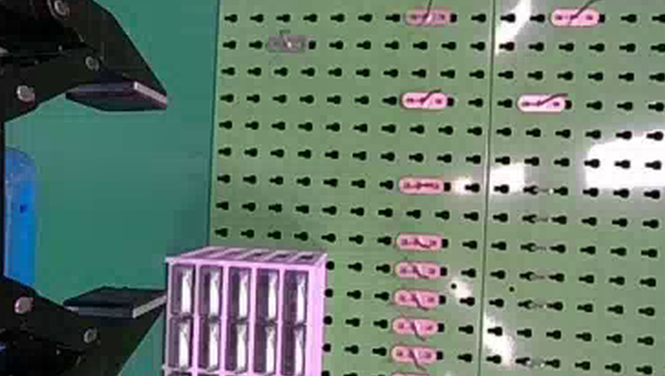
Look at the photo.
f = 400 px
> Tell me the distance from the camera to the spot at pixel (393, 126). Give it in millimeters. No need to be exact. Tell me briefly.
Looks like 711 mm.
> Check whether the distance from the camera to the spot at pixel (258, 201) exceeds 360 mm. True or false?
true
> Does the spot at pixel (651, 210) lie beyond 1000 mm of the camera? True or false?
false
